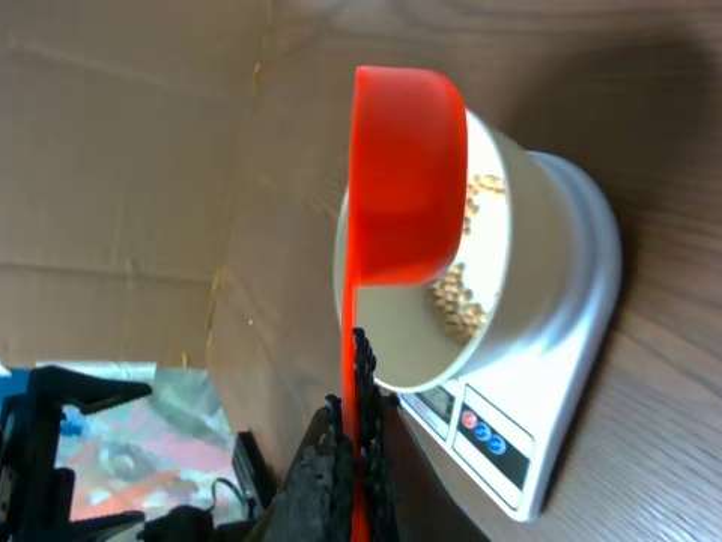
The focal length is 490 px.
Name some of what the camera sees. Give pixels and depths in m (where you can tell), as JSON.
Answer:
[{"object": "bowl", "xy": [500, 258]}, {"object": "scoop", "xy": [408, 172]}, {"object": "cardboard wall", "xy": [63, 136], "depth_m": 0.846}]

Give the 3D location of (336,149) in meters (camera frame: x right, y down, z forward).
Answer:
(-0.032, -0.153, 0.614)

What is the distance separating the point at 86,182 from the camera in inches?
34.79

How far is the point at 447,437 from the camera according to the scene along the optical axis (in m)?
0.367

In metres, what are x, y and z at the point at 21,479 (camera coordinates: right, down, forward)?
(-0.245, 0.151, 0.342)

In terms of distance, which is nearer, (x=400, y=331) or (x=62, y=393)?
(x=400, y=331)

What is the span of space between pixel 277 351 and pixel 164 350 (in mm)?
460

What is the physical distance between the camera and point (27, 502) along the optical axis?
1.123 ft

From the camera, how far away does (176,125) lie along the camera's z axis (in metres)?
0.923

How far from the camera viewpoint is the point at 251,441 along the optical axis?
0.763 meters

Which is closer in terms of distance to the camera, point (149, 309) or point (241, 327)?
point (241, 327)

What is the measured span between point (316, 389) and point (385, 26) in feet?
1.397

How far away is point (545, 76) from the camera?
340 millimetres

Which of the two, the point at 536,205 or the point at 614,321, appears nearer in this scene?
the point at 536,205

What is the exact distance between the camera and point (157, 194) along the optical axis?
945 mm

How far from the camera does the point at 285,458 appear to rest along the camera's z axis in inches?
25.90

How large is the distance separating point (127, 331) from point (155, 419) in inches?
9.48

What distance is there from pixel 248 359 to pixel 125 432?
49.2 centimetres
